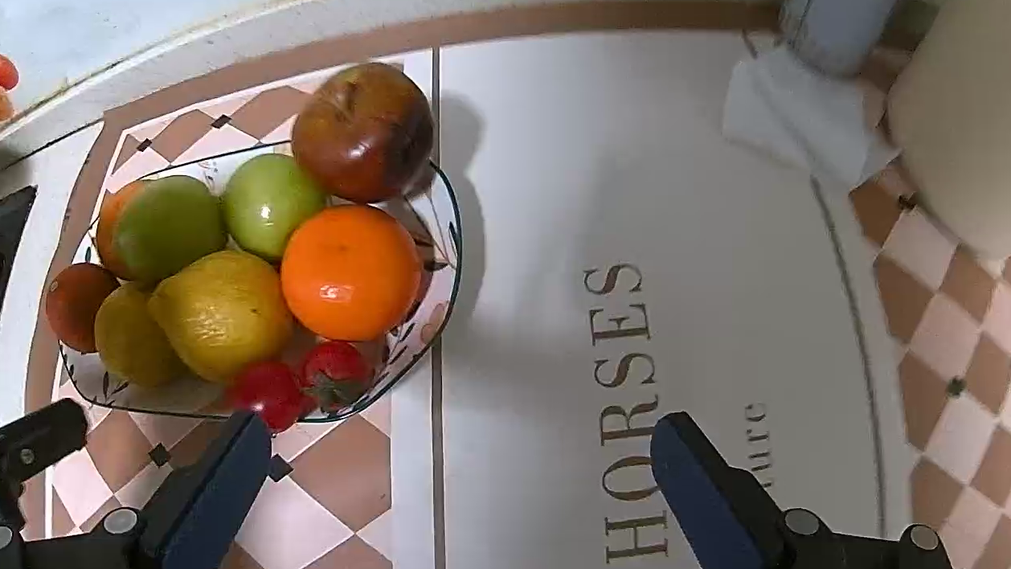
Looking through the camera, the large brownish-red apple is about 0.190 metres away.
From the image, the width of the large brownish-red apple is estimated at 0.058 metres.
